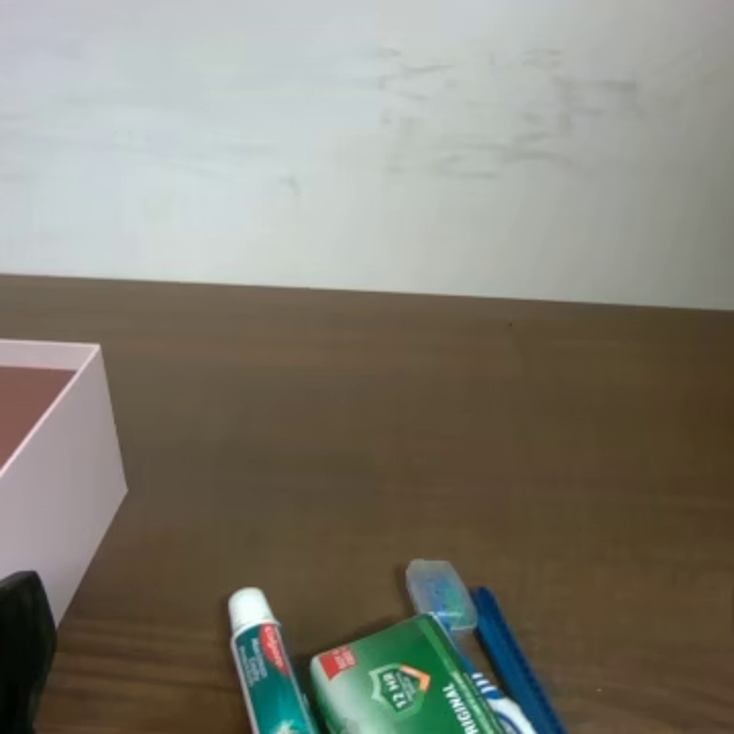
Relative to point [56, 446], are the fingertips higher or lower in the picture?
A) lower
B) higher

A)

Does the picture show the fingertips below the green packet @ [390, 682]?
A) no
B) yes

A)

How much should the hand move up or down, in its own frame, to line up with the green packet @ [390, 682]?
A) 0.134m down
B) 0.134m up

A)

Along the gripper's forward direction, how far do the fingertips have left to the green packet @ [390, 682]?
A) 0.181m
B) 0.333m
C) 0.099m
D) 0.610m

C)

